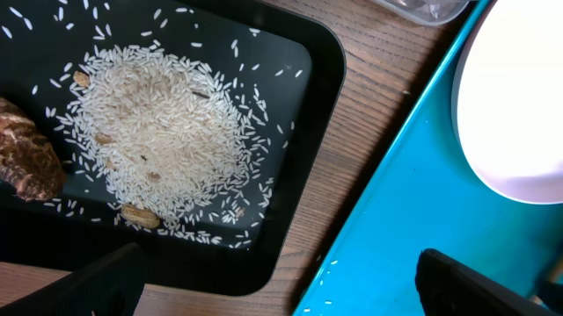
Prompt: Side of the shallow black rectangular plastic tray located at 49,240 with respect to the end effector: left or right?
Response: Left

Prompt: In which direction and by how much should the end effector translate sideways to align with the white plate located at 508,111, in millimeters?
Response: 168 millimeters right

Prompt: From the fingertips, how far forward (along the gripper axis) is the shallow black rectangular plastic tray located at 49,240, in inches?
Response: 3.2 inches

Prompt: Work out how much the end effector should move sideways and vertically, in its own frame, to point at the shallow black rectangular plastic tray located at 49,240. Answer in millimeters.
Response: 163 millimeters left / 67 millimeters down

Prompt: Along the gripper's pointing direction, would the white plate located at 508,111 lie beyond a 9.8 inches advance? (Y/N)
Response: N

